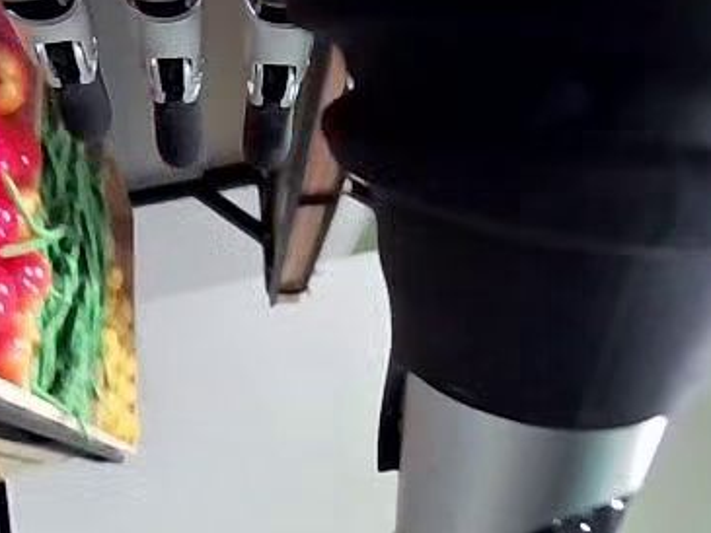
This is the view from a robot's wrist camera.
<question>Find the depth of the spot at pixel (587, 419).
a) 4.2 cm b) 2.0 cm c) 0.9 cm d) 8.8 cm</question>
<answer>d</answer>
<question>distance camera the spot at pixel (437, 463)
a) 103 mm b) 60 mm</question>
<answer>a</answer>
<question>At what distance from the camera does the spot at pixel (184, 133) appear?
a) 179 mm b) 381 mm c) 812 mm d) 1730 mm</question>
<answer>a</answer>
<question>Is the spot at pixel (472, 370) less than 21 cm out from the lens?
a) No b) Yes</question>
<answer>b</answer>
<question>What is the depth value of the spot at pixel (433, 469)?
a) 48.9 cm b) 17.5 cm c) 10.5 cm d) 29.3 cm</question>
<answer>c</answer>
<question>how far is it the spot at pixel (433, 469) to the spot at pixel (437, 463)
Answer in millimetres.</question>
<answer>2 mm</answer>
